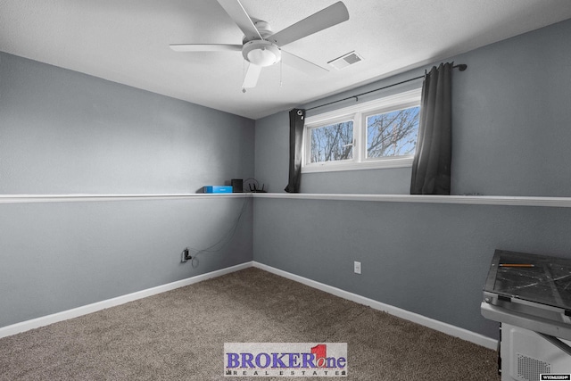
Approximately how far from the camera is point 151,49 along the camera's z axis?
1.99 m

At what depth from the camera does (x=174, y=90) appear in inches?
111

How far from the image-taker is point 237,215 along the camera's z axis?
3.62m

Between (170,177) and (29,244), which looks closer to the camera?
(29,244)

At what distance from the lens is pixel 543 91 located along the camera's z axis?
5.56ft

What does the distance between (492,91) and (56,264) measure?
3.85 metres

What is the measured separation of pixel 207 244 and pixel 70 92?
211 centimetres

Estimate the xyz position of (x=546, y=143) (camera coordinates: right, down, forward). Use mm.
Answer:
(1748, -317, 1681)

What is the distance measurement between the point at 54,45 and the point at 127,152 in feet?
3.42

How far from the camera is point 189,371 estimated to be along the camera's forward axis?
158cm

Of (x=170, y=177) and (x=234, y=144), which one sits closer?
(x=170, y=177)

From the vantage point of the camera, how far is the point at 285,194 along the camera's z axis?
3221 millimetres

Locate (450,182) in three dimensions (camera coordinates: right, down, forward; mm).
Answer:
(1331, -65, 2029)

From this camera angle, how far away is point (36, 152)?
217cm

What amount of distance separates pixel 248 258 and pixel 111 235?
5.96 ft

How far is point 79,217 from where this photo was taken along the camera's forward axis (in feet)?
7.62

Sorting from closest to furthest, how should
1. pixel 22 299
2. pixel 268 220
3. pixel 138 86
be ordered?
pixel 22 299 < pixel 138 86 < pixel 268 220

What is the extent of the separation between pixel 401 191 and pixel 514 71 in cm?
117

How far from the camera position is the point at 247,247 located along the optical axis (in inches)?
147

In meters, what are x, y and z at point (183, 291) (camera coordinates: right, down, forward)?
(-1.17, 1.15, 2.87)

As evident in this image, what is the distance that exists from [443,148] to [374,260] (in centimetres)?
117

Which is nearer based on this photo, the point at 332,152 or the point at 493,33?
the point at 493,33

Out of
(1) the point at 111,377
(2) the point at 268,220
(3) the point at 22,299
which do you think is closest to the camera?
(1) the point at 111,377
